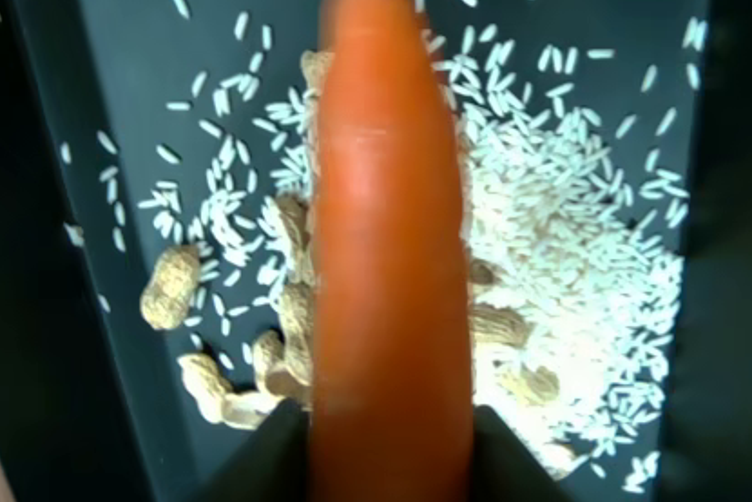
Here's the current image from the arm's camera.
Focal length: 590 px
TCP correction for the carrot at (392,337)	Right by 0.2 centimeters, then up by 2.4 centimeters
the carrot at (392,337) depth estimate	7.8 centimeters
